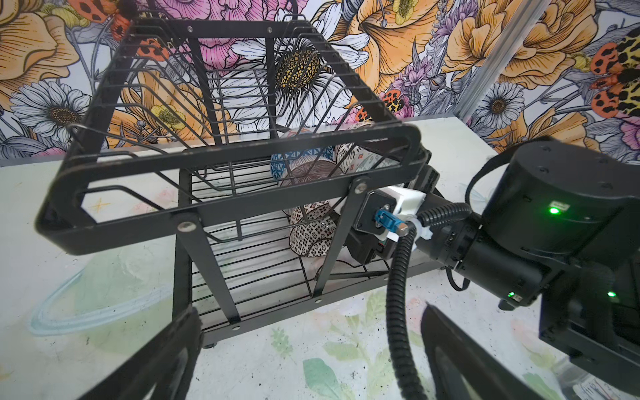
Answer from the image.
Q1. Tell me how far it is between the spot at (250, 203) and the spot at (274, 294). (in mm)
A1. 239 millimetres

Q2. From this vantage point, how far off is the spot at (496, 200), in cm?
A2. 16.4 centimetres

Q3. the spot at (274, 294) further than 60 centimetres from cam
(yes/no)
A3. no

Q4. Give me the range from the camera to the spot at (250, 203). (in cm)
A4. 11.9 centimetres

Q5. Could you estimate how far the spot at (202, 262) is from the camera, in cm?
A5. 13.8 centimetres

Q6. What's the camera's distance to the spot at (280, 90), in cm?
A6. 51.2 centimetres

